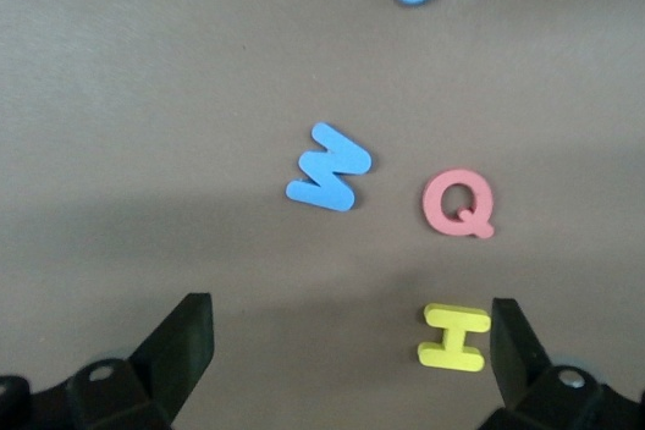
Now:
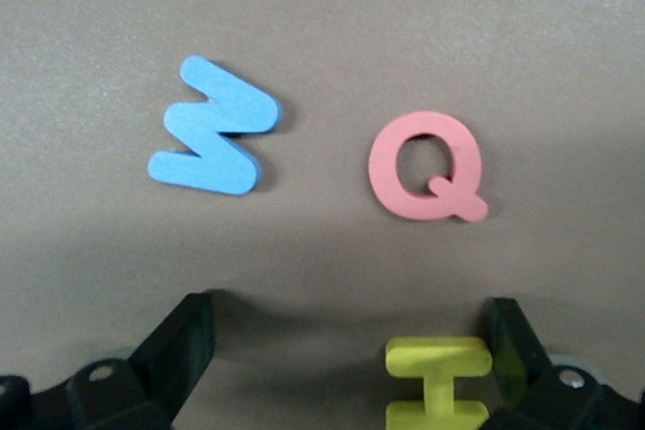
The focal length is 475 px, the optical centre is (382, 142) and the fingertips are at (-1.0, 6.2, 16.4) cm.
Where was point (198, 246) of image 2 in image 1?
[311, 240]
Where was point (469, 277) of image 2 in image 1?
[479, 271]
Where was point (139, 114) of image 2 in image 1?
[282, 155]
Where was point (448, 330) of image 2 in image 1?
[464, 302]
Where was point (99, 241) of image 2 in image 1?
[249, 233]
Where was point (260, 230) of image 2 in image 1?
[352, 233]
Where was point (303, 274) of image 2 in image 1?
[376, 261]
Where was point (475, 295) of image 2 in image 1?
[482, 282]
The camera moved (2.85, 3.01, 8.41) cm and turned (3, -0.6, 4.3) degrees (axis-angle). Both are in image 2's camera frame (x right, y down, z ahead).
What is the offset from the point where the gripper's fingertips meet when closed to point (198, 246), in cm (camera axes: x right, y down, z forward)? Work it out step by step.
In image 1: (311, 240)
Lens distortion: small
With the camera's turn undone = (311, 240) rotated by (-3, 0.6, -4.3) degrees = (324, 271)
Disparity in x = 324 − 198 = 126 px
Pixels from centre = 324 − 382 = -58 px
Depth = (focal length × move right − pixels from centre × move ahead) ÷ disparity = (475 × 2.85 − (-58) × 8.41) ÷ 126 = (1353.75 − (-487.78)) ÷ 126 = 1841.53 ÷ 126 = 14.6 cm
Right of the camera = (x − centre x) × depth ÷ focal length = (198 − 382) × 14.6 ÷ 475 = -5.7 cm
Down from the camera = (y − centre y) × depth ÷ focal length = (246 − 142) × 14.6 ÷ 475 = 3.2 cm
From the fingertips = (right, down, depth) − fingertips = (-5.7, 3.2, 14.6) − (-1.0, 6.2, 16.4) = (-4.7, -3.0, -1.8) cm
If I closed now, would that point be between the fingertips? no
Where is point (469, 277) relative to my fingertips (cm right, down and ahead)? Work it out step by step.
In image 1: (479, 271)
Lens distortion: small
With the camera's turn undone = (479, 271) rotated by (-3, 0.6, -4.3) degrees = (496, 290)
Disparity in x = 496 − 469 = 27 px
Pixels from centre = 496 − 382 = 114 px
Depth = (focal length × move right − pixels from centre × move ahead) ÷ disparity = (475 × 2.85 − 114 × 8.41) ÷ 27 = (1353.75 − 958.74) ÷ 27 = 395.01 ÷ 27 = 14.6 cm
Right of the camera = (x − centre x) × depth ÷ focal length = (469 − 382) × 14.6 ÷ 475 = 2.7 cm
Down from the camera = (y − centre y) × depth ÷ focal length = (277 − 142) × 14.6 ÷ 475 = 4.1 cm
From the fingertips = (right, down, depth) − fingertips = (2.7, 4.1, 14.6) − (-1.0, 6.2, 16.4) = (3.7, -2.1, -1.8) cm
If I closed now, would that point be between the fingertips? no
